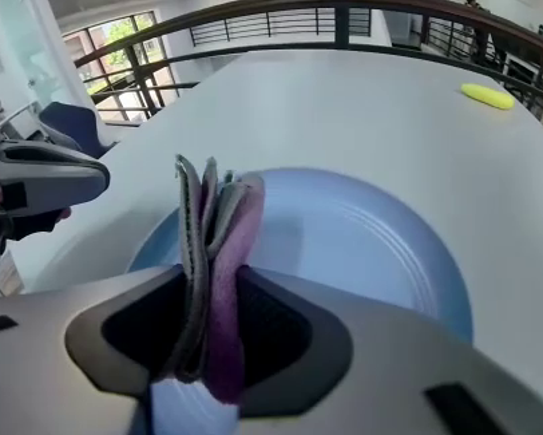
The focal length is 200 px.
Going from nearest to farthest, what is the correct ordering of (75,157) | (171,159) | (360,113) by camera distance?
(75,157) → (171,159) → (360,113)

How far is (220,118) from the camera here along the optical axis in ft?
1.094

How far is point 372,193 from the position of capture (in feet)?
0.586

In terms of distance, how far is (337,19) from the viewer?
0.582m

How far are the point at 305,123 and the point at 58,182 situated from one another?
329 mm

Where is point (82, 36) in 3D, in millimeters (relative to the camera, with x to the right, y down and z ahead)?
(-4538, -4370, 2227)

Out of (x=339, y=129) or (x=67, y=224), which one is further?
(x=339, y=129)

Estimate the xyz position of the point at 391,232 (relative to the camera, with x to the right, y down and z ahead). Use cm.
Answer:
(10.1, 1.5, 17.1)

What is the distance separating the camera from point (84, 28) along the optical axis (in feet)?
7.012

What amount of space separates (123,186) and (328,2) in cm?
95.6

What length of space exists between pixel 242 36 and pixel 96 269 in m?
7.821

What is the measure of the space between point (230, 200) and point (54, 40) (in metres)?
2.157

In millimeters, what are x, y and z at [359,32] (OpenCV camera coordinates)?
(2954, -5012, 4367)

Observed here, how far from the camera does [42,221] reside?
0.356 feet

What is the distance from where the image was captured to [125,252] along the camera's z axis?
17.7 centimetres

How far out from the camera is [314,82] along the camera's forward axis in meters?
0.421

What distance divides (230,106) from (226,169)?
19.9 cm

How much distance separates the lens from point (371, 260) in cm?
17.1

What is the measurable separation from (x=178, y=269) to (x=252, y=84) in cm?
48.8

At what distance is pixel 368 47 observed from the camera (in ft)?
2.106

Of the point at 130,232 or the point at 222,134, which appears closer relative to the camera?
the point at 130,232

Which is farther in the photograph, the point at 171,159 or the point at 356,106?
the point at 356,106

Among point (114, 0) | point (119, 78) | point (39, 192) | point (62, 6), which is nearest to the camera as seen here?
point (39, 192)
